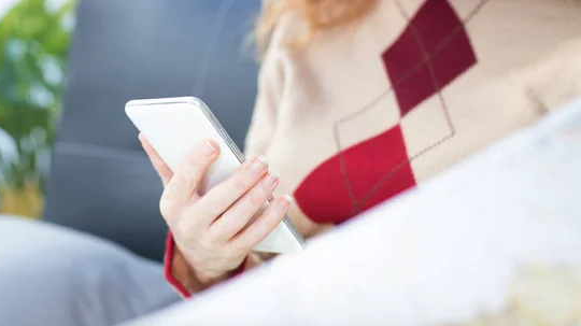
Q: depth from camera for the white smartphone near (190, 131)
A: about 23.8 inches
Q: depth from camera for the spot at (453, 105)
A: about 27.4 inches
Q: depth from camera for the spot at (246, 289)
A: about 15.1 inches
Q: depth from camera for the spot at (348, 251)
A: about 15.1 inches
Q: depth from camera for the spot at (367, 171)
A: about 28.7 inches
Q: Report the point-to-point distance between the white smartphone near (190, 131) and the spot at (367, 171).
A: about 6.8 inches
